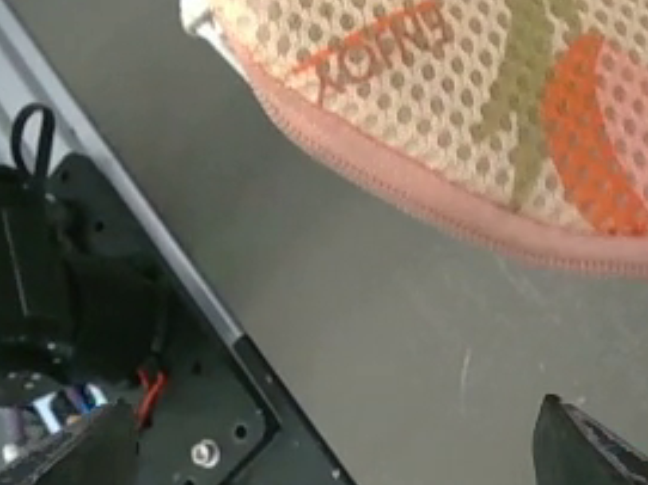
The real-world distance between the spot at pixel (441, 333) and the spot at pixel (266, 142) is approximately 13.2 centimetres.
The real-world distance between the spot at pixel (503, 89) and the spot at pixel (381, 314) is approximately 29.4 centimetres.
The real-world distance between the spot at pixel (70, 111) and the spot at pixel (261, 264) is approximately 15.9 centimetres.
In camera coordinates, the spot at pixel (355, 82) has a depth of 12.5 centimetres.
